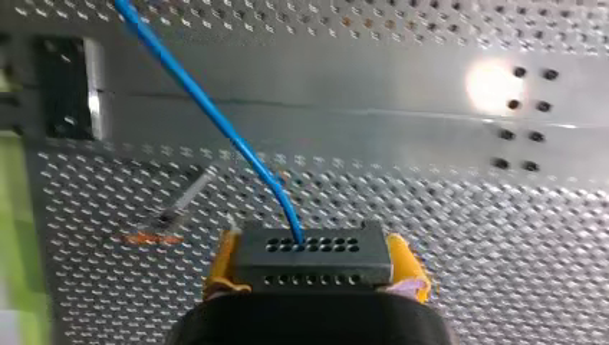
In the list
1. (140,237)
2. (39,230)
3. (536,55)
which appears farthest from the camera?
(39,230)

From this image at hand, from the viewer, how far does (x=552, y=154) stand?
0.438m

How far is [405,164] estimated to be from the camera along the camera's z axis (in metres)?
0.447

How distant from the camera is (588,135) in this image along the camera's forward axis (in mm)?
431

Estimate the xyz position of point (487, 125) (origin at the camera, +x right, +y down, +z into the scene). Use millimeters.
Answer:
(180, -59, 432)

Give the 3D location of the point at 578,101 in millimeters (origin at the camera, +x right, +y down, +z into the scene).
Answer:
(264, -81, 421)

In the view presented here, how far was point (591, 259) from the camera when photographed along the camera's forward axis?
47.1cm

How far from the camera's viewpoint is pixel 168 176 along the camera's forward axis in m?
0.462

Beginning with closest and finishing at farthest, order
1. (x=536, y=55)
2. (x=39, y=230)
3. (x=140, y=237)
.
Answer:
1. (x=140, y=237)
2. (x=536, y=55)
3. (x=39, y=230)

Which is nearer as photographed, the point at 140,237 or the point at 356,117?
the point at 140,237

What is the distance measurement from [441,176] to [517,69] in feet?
0.403

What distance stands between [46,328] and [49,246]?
0.114 metres

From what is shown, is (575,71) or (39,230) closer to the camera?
(575,71)

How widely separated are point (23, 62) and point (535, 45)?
494mm

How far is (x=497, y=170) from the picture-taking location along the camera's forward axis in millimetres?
445

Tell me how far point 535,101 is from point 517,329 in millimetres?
261

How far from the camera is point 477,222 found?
46.5cm

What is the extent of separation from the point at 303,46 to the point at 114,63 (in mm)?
187

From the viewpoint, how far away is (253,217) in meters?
0.471

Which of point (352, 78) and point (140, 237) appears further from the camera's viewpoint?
point (352, 78)

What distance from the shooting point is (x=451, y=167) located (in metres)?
0.446

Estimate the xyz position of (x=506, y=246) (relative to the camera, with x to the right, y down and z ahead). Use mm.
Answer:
(217, 67, 471)

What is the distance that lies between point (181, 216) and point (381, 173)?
21.1 centimetres
